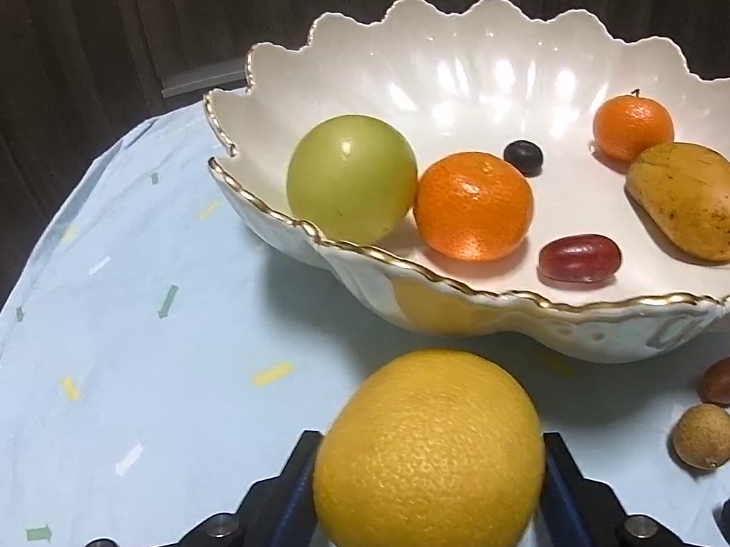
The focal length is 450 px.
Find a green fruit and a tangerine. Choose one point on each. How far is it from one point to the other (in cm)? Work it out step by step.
Green fruit: pixel (353, 169), depth ≈ 13.5 cm
Tangerine: pixel (473, 201), depth ≈ 14.8 cm
Gap across the image ≈ 4.0 cm
Depth gap = 14.8 - 13.5 = 1.3 cm
Distance = √(gap across the image² + depth gap²) = √(4.0² + 1.3²) = 4.2 cm
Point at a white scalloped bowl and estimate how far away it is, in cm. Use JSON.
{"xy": [485, 77], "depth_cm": 25.7}
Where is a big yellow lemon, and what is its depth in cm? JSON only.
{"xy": [429, 464], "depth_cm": 8.3}
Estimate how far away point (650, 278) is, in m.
0.170
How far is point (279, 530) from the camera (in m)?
0.077
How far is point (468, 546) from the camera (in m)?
0.081
